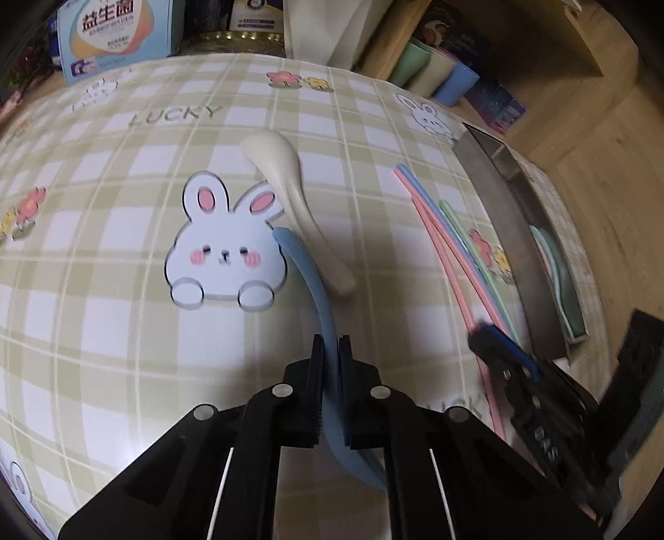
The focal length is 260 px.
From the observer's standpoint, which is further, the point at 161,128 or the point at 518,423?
the point at 161,128

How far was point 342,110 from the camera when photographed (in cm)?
22.7

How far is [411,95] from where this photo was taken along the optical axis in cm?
31.2

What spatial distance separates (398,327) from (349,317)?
3.2 cm

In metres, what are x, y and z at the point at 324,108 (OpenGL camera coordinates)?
(-0.006, 0.171, -0.221)

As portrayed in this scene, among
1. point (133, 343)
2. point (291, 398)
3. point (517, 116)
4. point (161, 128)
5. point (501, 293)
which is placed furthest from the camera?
point (517, 116)

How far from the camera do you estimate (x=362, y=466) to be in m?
0.085

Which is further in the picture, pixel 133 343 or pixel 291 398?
pixel 133 343

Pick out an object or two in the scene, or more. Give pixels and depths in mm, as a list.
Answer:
- blue spoon (309,270): 128 mm
- cream spoon (290,195): 157 mm

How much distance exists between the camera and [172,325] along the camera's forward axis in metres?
0.112

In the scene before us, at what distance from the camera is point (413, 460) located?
0.162 feet

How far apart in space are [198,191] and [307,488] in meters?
0.187

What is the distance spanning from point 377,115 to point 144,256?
26.6cm

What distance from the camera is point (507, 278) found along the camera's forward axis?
206 millimetres

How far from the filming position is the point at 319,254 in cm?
14.8

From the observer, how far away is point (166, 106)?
16.7 centimetres

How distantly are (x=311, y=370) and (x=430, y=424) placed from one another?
48 millimetres

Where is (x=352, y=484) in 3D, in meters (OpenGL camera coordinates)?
(0.012, -0.114, -0.105)
